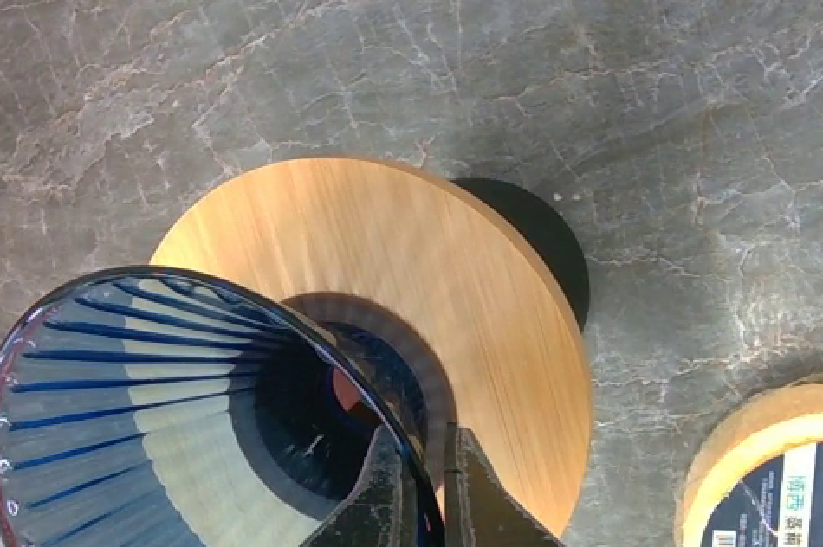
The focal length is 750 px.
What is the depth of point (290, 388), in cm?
19.0
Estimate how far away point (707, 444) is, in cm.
29.1
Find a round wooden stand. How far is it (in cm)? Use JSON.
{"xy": [328, 231], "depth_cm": 17.3}
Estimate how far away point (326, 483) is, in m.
0.192
